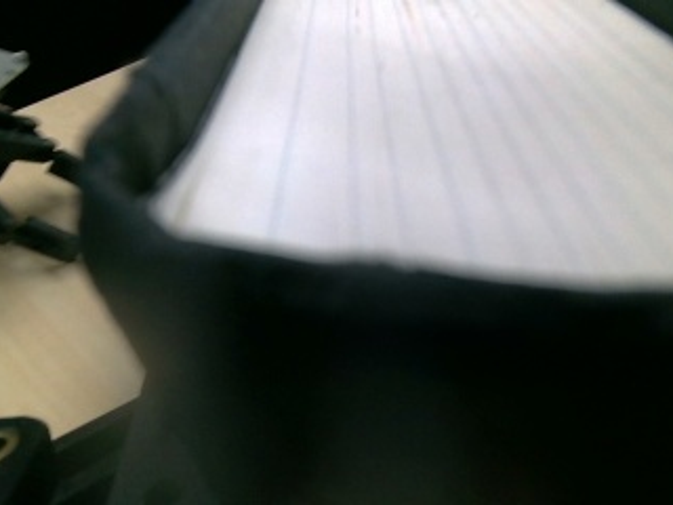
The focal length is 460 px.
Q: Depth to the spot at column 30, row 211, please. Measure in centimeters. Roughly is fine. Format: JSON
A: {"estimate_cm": 37}
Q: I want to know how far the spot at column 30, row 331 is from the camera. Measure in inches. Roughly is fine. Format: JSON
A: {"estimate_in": 11}
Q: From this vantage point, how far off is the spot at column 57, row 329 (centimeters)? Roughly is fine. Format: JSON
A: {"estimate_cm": 28}
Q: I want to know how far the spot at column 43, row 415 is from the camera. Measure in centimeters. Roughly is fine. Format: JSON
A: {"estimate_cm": 24}
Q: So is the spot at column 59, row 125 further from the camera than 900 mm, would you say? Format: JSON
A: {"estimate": false}
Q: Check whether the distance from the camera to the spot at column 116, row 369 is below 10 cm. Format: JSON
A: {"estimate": false}
